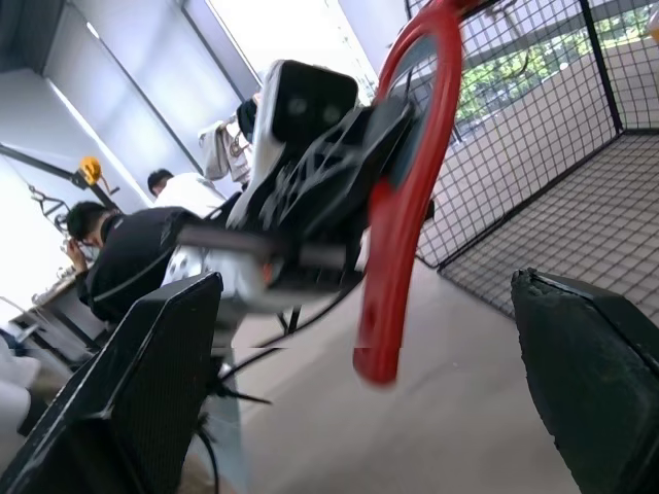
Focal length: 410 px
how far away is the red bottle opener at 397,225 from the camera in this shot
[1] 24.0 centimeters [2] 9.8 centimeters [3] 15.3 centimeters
2
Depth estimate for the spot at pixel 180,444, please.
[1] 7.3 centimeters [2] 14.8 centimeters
1
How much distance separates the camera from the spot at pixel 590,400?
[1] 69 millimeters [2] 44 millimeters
1
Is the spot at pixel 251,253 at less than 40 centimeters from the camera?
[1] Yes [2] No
1
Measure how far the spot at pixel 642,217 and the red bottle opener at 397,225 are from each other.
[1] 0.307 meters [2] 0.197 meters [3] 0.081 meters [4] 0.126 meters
1
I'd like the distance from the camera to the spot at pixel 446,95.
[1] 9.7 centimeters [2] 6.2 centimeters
1
